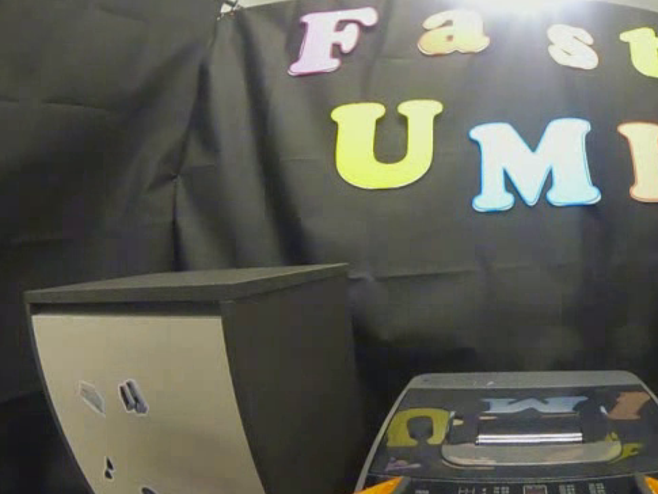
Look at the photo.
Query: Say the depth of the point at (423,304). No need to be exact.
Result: Roughly 113 cm.
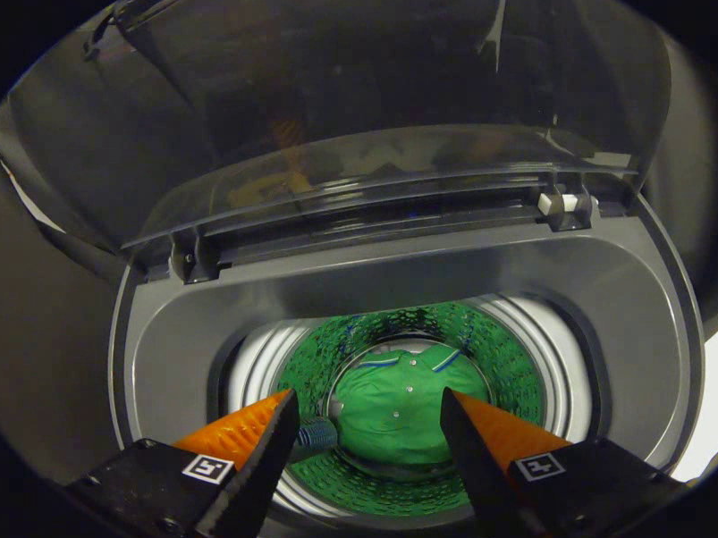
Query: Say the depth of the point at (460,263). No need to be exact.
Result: Roughly 15 cm.
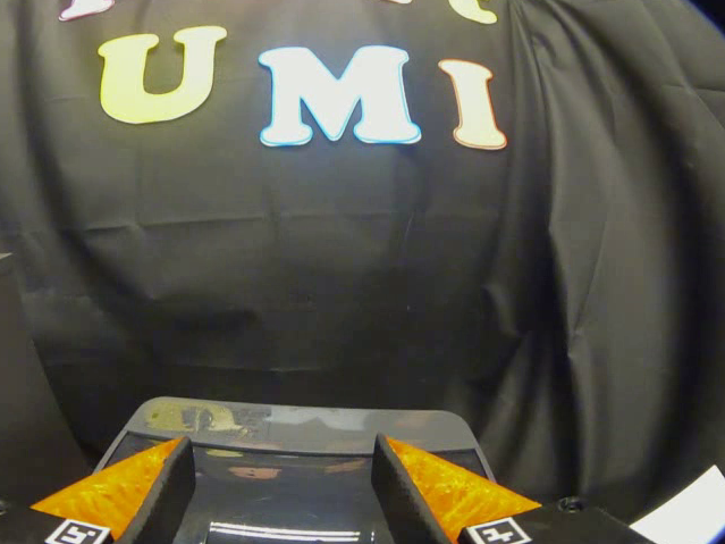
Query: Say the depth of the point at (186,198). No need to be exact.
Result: Roughly 73 cm.
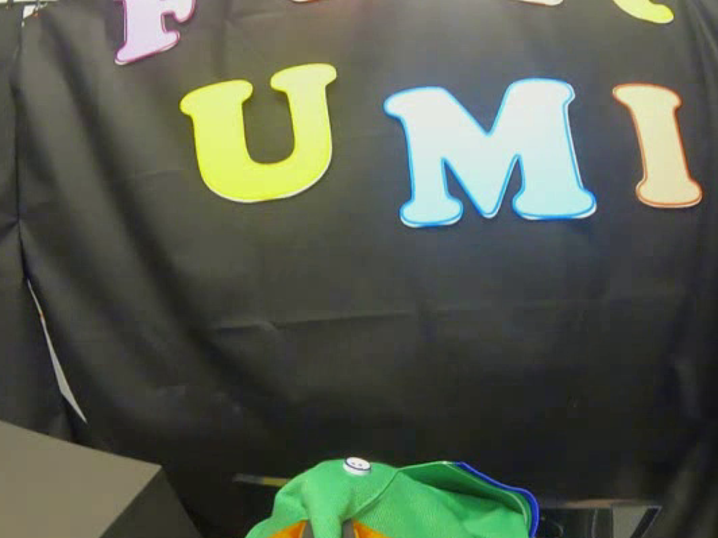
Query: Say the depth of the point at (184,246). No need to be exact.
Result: Roughly 87 cm.
